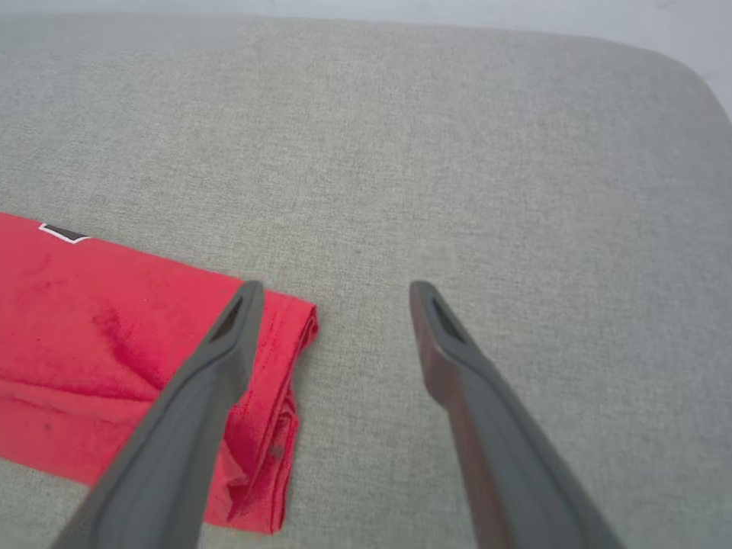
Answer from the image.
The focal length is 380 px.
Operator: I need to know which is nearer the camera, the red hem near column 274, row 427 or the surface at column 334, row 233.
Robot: The red hem near column 274, row 427.
